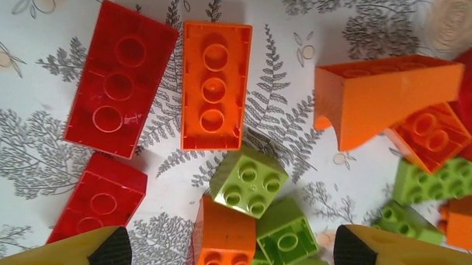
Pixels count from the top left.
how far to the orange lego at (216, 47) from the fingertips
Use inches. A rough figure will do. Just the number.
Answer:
3
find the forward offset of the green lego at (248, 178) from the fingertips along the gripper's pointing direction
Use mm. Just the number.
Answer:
64
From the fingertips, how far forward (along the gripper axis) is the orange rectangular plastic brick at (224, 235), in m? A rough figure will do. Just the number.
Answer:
0.06
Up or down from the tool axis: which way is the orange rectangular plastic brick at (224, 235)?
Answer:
down
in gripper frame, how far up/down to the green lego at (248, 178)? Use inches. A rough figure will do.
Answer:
down: 1
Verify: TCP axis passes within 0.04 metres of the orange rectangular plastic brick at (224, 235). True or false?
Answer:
false
